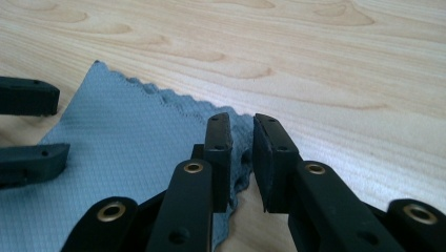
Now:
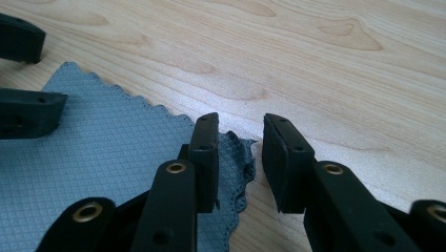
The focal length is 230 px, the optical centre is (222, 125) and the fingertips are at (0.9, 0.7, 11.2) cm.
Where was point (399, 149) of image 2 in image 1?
[396, 105]
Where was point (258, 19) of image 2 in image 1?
[259, 11]
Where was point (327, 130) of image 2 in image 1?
[328, 95]
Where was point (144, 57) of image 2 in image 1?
[164, 53]
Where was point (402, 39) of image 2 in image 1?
[392, 12]
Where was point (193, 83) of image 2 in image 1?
[206, 69]
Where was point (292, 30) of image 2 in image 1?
[291, 17]
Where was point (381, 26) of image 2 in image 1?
[372, 4]
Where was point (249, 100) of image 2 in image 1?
[257, 77]
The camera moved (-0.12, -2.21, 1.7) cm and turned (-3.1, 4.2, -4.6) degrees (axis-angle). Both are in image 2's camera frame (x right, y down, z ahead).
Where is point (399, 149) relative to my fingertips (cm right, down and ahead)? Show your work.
In image 1: (396, 105)
Lens distortion: small
With the camera's turn undone = (396, 105) rotated by (3.1, -4.2, 4.6) degrees = (373, 106)
Shift in y = 106 - 149 = -43 px
Pixels from centre = 106 - 125 = -19 px
Depth = (focal length * move down - pixels from centre * move ahead) / shift = (230 * (-2.21) - (-19) * 1.7) / (-43) = (-508.3 - (-32.3)) / (-43) = -476 / (-43) = 11.1 cm
Right of the camera = (x - centre x) * depth / focal length = (399 - 222) * 11.1 / 230 = 8.5 cm
Down from the camera = (y - centre y) * depth / focal length = (149 - 125) * 11.1 / 230 = 1.2 cm
From the fingertips = (right, down, depth) - fingertips = (8.5, 1.2, 11.1) - (0.9, 0.7, 11.2) = (7.6, 0.5, -0.1) cm
Would the fingertips close on that exact spot? no
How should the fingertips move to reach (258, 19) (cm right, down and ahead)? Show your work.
In image 1: (259, 11)
Lens distortion: small
With the camera's turn undone = (259, 11) rotated by (3.1, -4.2, 4.6) degrees = (252, -1)
Shift in y = -1 - 19 = -20 px
Pixels from centre = -1 - 125 = -126 px
Depth = (focal length * move down - pixels from centre * move ahead) / shift = (230 * (-2.21) - (-126) * 1.7) / (-20) = (-508.3 - (-214.2)) / (-20) = -294.1 / (-20) = 14.7 cm
Right of the camera = (x - centre x) * depth / focal length = (258 - 222) * 14.7 / 230 = 2.3 cm
Down from the camera = (y - centre y) * depth / focal length = (19 - 125) * 14.7 / 230 = -6.8 cm
From the fingertips = (right, down, depth) - fingertips = (2.3, -6.8, 14.7) - (0.9, 0.7, 11.2) = (1.4, -7.5, 3.5) cm
Would the fingertips close on that exact spot? no
